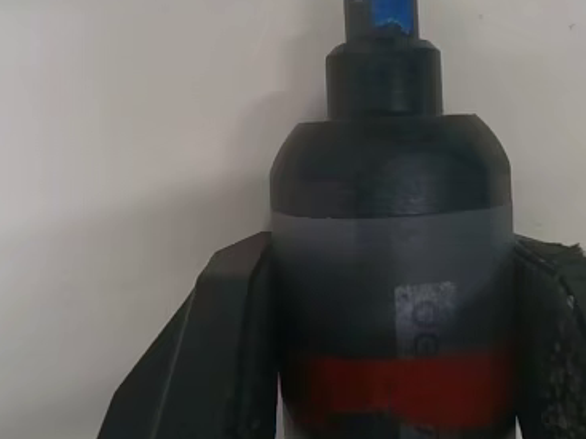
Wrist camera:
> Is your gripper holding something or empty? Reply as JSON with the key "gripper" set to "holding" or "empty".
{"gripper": "holding"}
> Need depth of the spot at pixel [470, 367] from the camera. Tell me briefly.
3.2 in or so.
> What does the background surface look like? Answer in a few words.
A plain, pale off-white surface
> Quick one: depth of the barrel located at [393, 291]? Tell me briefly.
Estimated at 3.1 in.
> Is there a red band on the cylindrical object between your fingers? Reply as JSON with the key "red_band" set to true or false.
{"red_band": true}
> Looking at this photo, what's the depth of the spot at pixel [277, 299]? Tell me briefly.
Close to 3.6 in.
